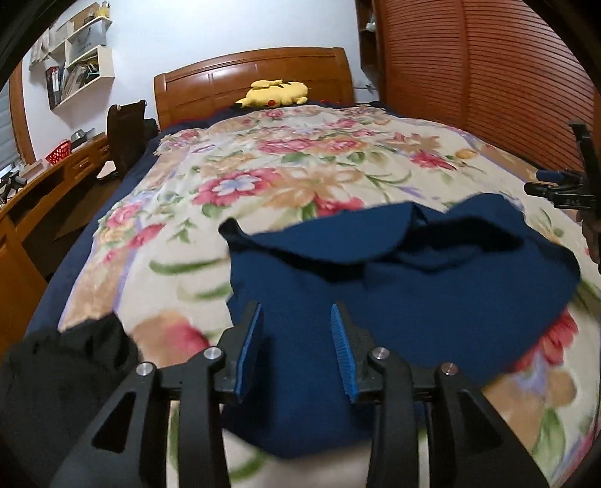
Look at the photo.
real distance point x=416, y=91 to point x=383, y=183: 1080 mm
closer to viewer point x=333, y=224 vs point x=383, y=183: point x=333, y=224
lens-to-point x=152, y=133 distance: 1194 mm
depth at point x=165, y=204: 487 mm
